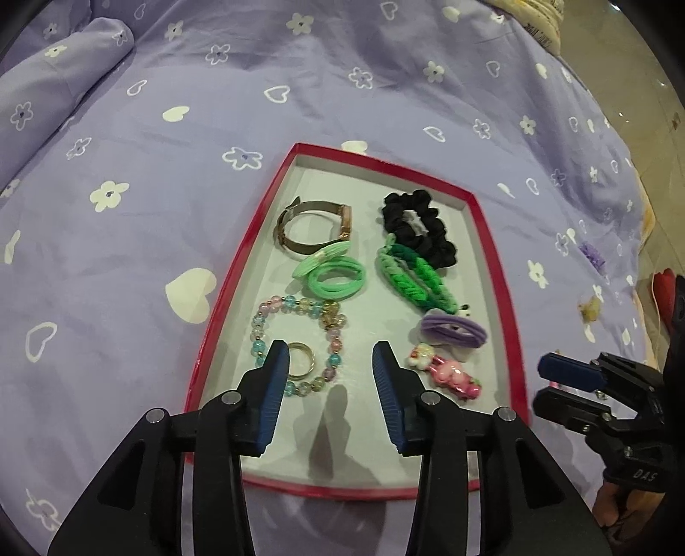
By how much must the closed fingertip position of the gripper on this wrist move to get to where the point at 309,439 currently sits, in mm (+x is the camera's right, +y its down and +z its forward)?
(-12, 57, 3)

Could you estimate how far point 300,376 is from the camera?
0.503 ft

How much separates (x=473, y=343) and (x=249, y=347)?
152 millimetres

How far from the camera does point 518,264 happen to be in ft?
0.86

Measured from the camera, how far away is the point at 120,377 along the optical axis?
0.12 metres

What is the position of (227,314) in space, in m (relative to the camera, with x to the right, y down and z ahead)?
(-0.064, 0.020, 0.155)

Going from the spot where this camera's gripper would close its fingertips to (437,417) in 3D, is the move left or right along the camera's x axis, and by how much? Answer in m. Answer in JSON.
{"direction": "right", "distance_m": 0.033}

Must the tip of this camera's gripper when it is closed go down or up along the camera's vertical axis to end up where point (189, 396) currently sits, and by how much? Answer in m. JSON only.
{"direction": "down", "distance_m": 0.024}

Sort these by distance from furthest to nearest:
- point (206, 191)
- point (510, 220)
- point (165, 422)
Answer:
1. point (510, 220)
2. point (206, 191)
3. point (165, 422)

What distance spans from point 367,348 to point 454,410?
0.10m

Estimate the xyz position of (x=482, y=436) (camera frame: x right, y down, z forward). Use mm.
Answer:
(48, 49, 63)

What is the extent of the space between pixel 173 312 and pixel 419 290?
17.8 centimetres

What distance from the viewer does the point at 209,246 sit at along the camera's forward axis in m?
0.18

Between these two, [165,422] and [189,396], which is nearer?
[165,422]

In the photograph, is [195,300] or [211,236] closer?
[195,300]

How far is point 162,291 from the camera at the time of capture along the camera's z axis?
0.510 feet

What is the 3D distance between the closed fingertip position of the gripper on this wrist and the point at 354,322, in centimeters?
5.5

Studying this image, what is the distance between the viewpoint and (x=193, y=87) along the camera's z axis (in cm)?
27.2

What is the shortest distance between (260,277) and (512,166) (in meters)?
0.49

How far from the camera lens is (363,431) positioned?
0.466ft

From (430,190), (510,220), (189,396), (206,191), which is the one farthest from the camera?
(510,220)

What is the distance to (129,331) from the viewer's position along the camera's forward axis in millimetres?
134

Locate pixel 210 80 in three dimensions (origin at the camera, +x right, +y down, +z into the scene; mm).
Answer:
(-181, -304, 281)

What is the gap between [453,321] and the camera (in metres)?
0.16

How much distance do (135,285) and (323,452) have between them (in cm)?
16.7

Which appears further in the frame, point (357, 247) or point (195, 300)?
point (357, 247)

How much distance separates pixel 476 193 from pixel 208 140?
1.132ft
